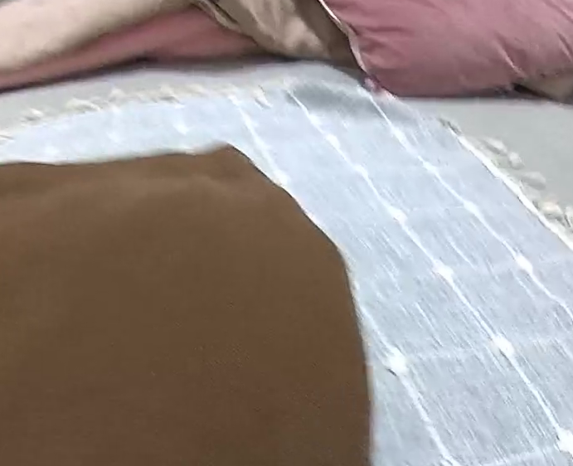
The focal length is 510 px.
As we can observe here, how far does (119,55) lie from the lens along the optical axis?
747mm

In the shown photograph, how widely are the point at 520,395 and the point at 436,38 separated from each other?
541mm

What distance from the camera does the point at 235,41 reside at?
0.77 metres

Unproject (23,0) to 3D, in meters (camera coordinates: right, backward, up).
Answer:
(-0.442, -0.770, 0.458)

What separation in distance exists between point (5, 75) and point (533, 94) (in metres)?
0.83

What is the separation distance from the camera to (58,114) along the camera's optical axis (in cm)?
60.1

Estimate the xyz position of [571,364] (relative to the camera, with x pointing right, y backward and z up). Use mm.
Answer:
(172, -264, -66)

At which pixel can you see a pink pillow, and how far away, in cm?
(457, 3), 65.8 cm

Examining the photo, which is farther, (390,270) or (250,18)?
(250,18)

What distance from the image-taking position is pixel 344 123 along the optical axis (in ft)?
1.79

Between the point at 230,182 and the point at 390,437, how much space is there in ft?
0.67

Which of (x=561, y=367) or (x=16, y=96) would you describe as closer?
(x=561, y=367)

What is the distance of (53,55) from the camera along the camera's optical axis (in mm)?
715

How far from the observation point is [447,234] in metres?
0.37

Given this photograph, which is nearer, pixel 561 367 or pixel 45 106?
pixel 561 367

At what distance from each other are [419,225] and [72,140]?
14.59 inches

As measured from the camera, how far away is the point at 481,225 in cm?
38.9

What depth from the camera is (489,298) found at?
0.31 m
